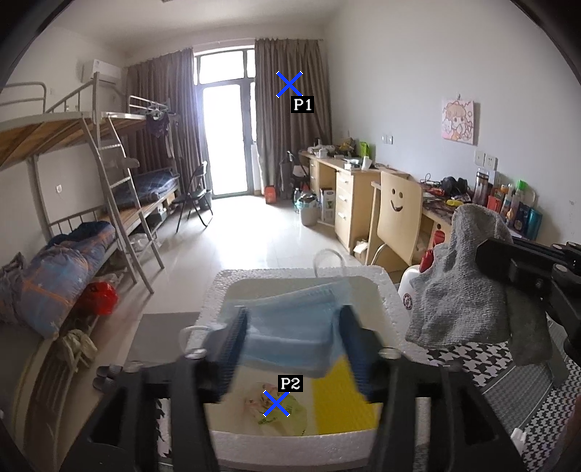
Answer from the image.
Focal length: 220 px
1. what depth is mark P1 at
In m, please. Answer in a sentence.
I'd say 2.76 meters.
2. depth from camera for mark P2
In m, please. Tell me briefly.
Around 0.20 meters.
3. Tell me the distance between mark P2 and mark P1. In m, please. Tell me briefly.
About 3.78 meters.
